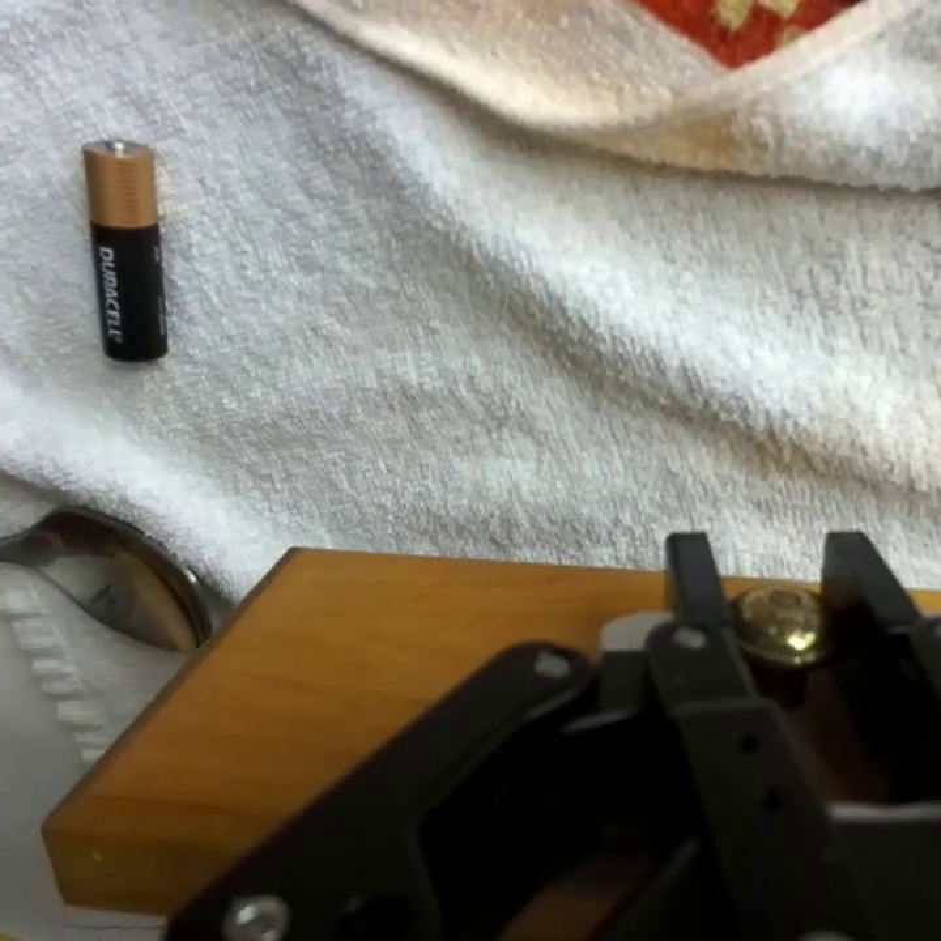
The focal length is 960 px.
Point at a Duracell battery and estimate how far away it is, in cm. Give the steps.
Location: (128, 263)
Edge pixels: (117, 140), (136, 363)
Apparent size = √((136 − 117)² + (363 − 140)²) = 224 px
Actual size ≈ 5.1 cm
Distance from the camera = focal length × actual size ÷ apparent size = 960 × 5.1 ÷ 224 = 21.9 cm
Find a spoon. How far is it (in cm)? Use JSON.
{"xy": [131, 588], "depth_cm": 26.7}
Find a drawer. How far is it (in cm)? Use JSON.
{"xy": [322, 693], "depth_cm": 15.9}
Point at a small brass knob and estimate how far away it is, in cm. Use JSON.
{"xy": [780, 627], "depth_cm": 14.5}
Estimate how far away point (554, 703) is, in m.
0.113
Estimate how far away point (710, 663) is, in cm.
12.2
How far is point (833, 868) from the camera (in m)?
0.078
